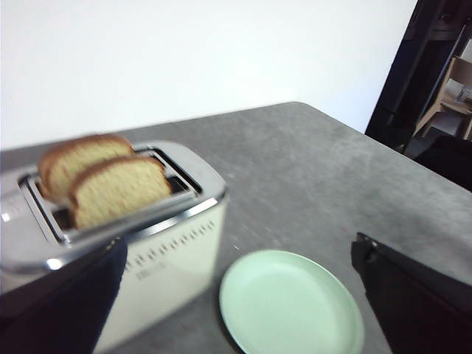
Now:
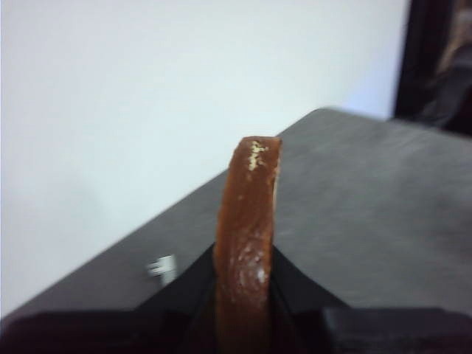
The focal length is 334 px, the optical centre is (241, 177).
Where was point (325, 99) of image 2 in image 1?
[306, 96]
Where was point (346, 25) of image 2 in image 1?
[343, 35]
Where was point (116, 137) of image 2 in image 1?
[104, 33]
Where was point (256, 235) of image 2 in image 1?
moved
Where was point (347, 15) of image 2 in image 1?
[347, 27]
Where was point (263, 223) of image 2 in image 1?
moved
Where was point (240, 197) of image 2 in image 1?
moved
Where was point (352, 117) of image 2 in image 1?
[323, 116]
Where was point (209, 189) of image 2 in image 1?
[175, 126]
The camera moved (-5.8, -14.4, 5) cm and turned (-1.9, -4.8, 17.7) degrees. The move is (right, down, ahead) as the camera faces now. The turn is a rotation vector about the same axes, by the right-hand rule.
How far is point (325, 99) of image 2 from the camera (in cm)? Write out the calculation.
Same point in image 1: (306, 96)
Lens distortion: small
Corrected for the turn = (306, 96) rotated by (1.9, 4.8, -17.7) degrees = (305, 62)
Parallax in y = 62 - 99 = -37 px
Pixels from centre = 62 - 177 = -115 px
Depth = (focal length * move down - pixels from centre * move ahead) / parallax = (334 * (-14.4) - (-115) * 5) / (-37) = (-4809.6 - (-575)) / (-37) = -4234.6 / (-37) = 114.4 cm
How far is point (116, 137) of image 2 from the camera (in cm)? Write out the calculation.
Same point in image 1: (104, 33)
Lens distortion: small
Corrected for the turn = (104, 33) rotated by (1.9, 4.8, -17.7) degrees = (96, 69)
Parallax in y = 69 - 137 = -68 px
Pixels from centre = 69 - 177 = -108 px
Depth = (focal length * move down - pixels from centre * move ahead) / parallax = (334 * (-14.4) - (-108) * 5) / (-68) = (-4809.6 - (-540)) / (-68) = -4269.6 / (-68) = 62.8 cm
